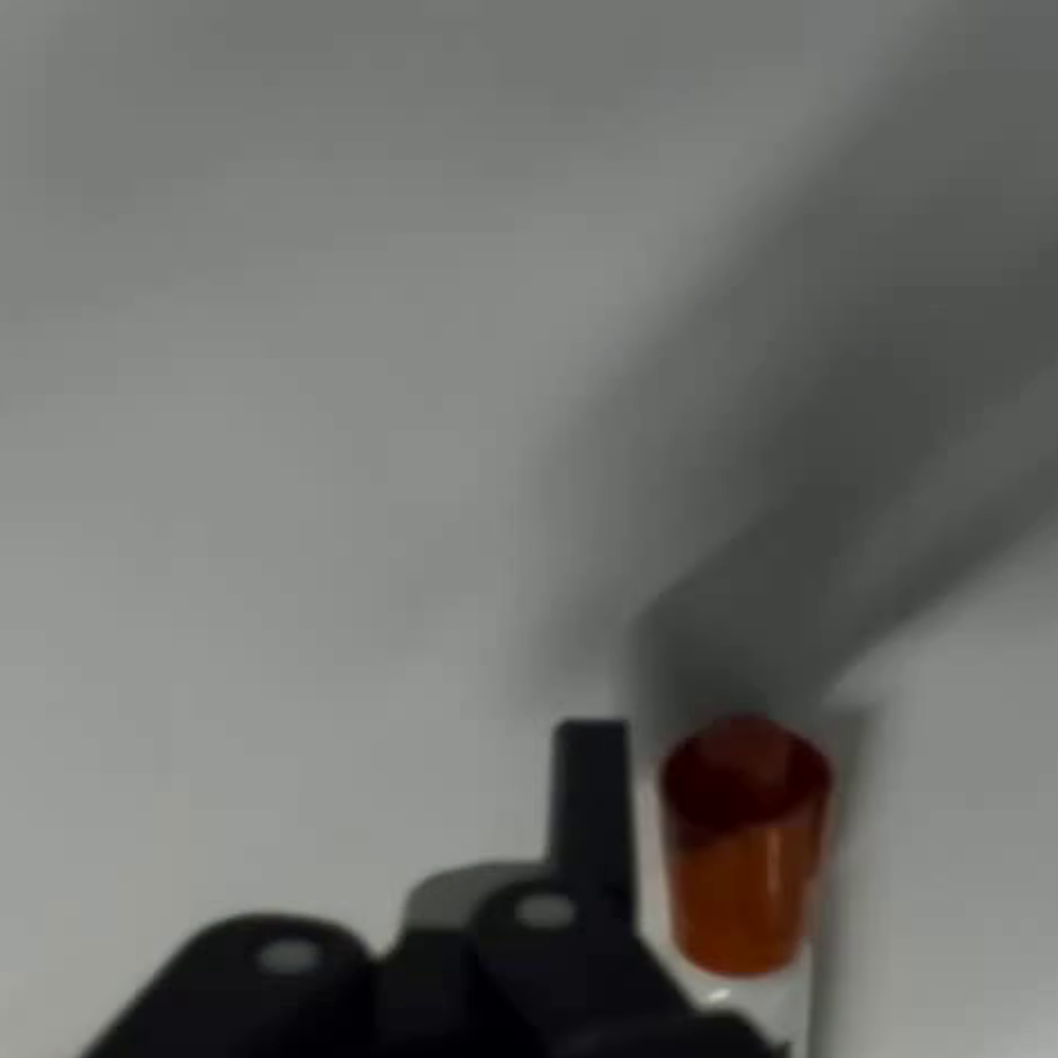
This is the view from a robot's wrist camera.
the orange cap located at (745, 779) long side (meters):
0.030
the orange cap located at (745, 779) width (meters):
0.017
